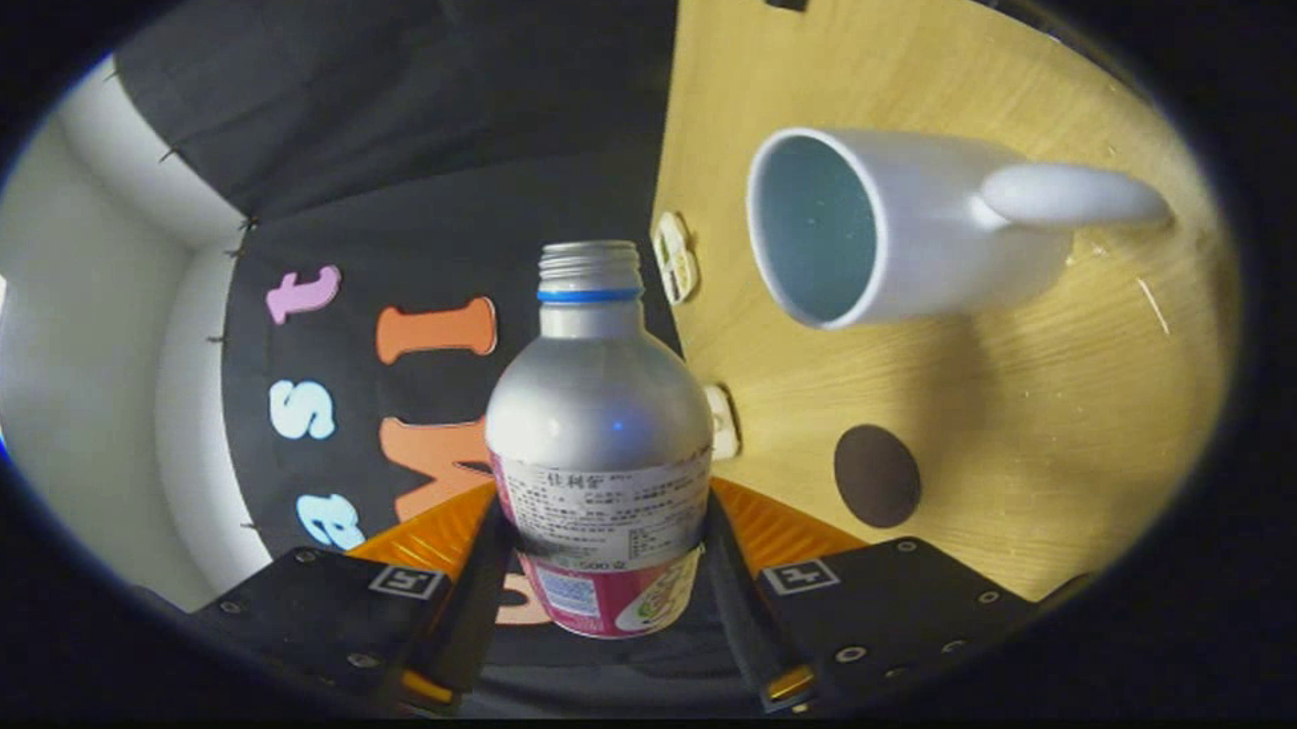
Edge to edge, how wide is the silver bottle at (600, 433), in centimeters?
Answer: 5.9 centimeters
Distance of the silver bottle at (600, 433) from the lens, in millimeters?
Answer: 96 millimeters
